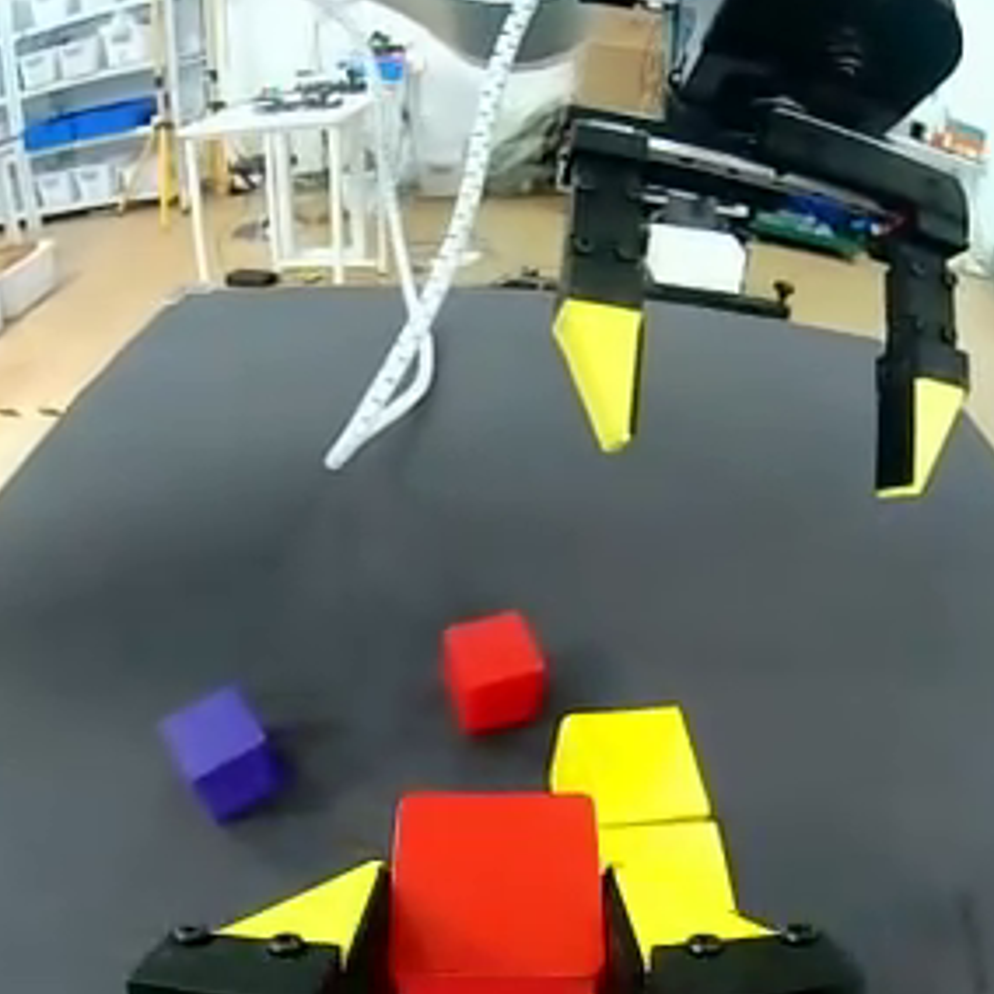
Input: From the camera's view, is it untrue that the red cube at (495, 666) is not to the left of the purple cube at (215, 736)?
Output: no
Input: A curtain drawn sideways across the camera's view hides the red cube at (495, 666) sooner than the purple cube at (215, 736). Was it drawn from the left or right?
Output: right
